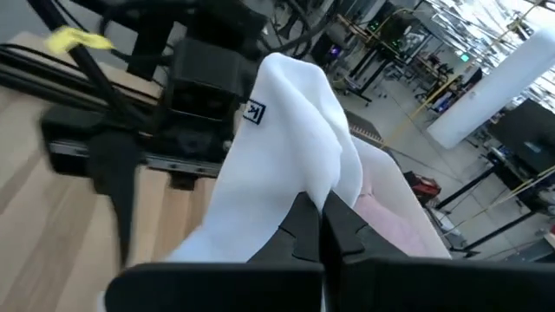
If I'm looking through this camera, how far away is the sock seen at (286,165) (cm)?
10.6

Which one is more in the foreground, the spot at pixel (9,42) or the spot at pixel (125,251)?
spot at pixel (125,251)

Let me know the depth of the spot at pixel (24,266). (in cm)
31.7

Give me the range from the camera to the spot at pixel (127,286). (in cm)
3.4

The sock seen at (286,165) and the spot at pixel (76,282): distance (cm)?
36.6

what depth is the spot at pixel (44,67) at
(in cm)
50.3

